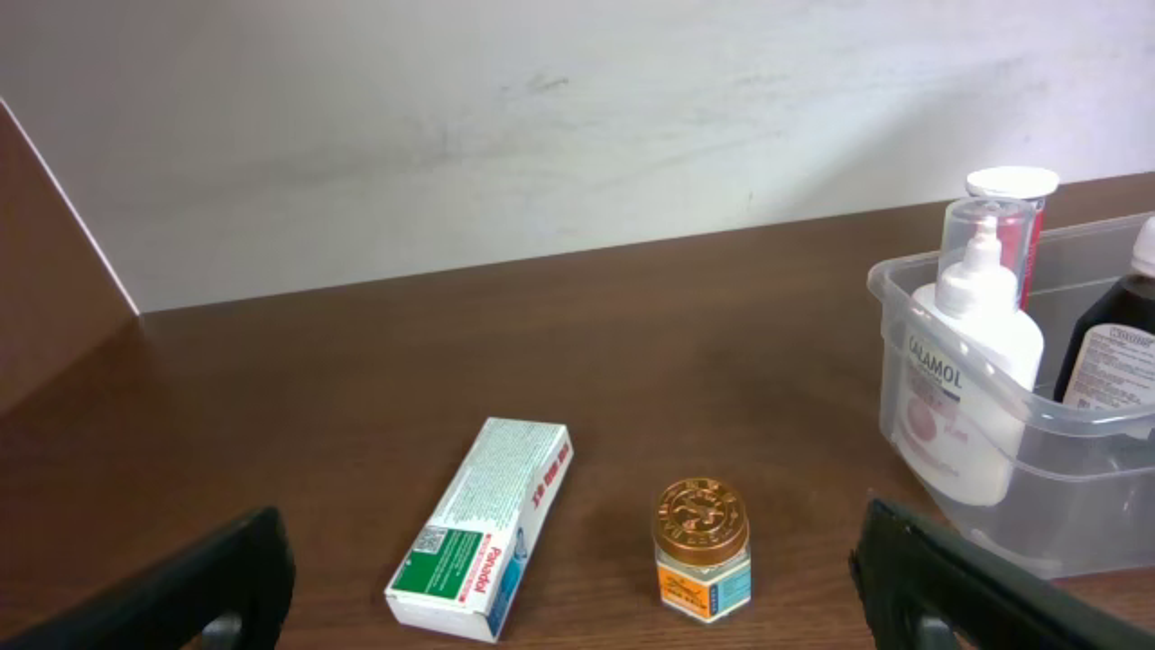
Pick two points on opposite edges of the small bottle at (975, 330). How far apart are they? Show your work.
Actual size ≈ 13.8 cm
Edge pixels: (945, 496), (1000, 200)
Apparent size = √((1000 − 945)² + (496 − 200)²) = 301 px
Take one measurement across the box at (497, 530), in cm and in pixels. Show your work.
Actual size ≈ 5.3 cm
Edge pixels: (438, 506), (535, 546)
Apparent size = √((535 − 438)² + (546 − 506)²) = 105 px
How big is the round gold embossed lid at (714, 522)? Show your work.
Actual size ≈ 3.8 cm
Edge pixels: (654, 522), (748, 522)
Apparent size = 748 − 654 = 94 px
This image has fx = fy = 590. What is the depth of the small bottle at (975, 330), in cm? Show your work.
Distance = focal length × actual size ÷ apparent size = 590 × 13.8 ÷ 301 = 27.0 cm
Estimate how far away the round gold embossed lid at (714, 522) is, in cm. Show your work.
Distance = focal length × actual size ÷ apparent size = 590 × 3.8 ÷ 94 = 23.9 cm
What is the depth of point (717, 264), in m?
0.553
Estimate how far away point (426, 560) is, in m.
0.273
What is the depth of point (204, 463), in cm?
41.2
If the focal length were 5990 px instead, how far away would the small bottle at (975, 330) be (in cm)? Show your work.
Distance = focal length × actual size ÷ apparent size = 5990 × 13.8 ÷ 301 = 274.6 cm
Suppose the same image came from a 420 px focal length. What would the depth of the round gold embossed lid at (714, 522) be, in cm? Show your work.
Distance = focal length × actual size ÷ apparent size = 420 × 3.8 ÷ 94 = 17.0 cm
